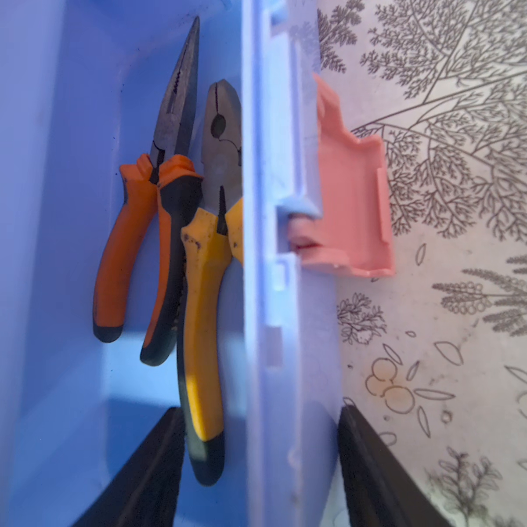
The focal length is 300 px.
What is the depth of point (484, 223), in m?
0.099
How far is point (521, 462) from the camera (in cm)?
8.7
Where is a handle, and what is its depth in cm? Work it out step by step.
Location: (139, 207)
Endpoints: (105, 342), (145, 154)
Span in the image = √((145 − 105)² + (342 − 154)²) = 192 px
True span ≈ 9.5 cm
Depth = focal length × true span ÷ span in the image = 300 × 9.5 ÷ 192 = 14.8 cm
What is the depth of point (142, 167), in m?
0.148
